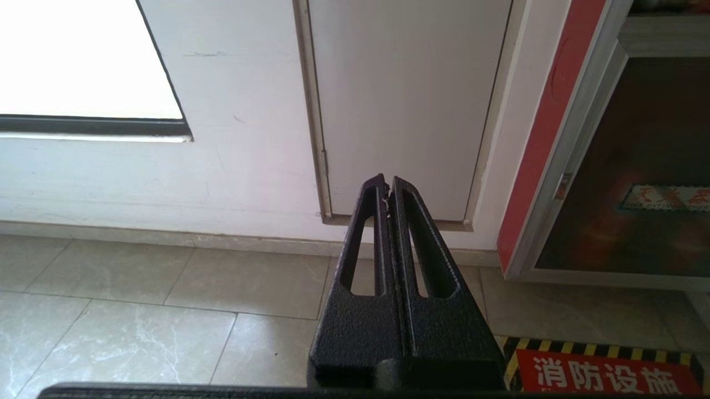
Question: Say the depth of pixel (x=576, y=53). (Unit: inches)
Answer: 31.0 in

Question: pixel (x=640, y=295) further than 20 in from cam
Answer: yep

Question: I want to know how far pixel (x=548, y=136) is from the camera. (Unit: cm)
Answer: 90.5 cm

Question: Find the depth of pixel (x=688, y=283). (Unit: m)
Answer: 1.090 m

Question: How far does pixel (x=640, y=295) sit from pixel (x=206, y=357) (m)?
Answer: 1.532 m

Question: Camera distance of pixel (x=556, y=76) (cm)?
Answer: 88.6 cm

